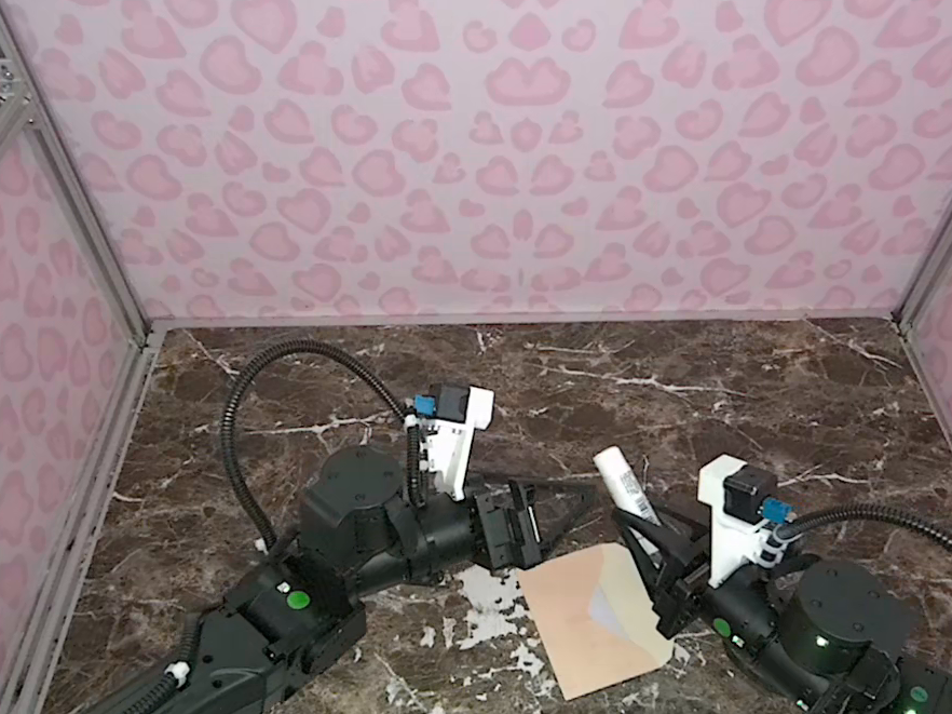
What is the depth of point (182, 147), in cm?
104.5
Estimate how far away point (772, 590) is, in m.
0.60
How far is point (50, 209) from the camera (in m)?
1.05
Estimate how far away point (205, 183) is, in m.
1.09
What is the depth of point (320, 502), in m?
0.54
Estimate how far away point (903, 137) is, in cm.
104.4
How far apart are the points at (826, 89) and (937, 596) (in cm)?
62.3
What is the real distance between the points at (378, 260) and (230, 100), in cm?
29.9
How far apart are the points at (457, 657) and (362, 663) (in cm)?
10.6
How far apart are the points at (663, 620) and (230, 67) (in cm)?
78.9
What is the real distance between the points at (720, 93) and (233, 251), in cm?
69.6
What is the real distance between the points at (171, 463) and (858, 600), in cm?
86.0
